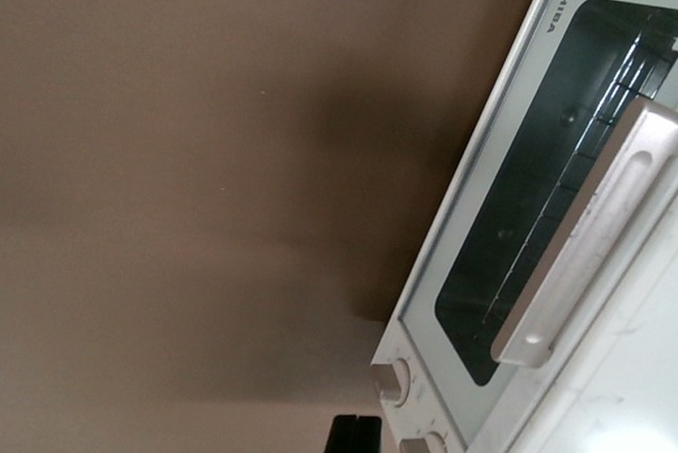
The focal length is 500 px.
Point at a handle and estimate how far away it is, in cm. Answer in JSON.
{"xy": [649, 132], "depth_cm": 19.9}
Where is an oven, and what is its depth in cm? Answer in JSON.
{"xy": [580, 359], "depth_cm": 23.7}
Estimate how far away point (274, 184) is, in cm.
36.0
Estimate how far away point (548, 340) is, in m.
0.24
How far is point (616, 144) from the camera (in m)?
0.20
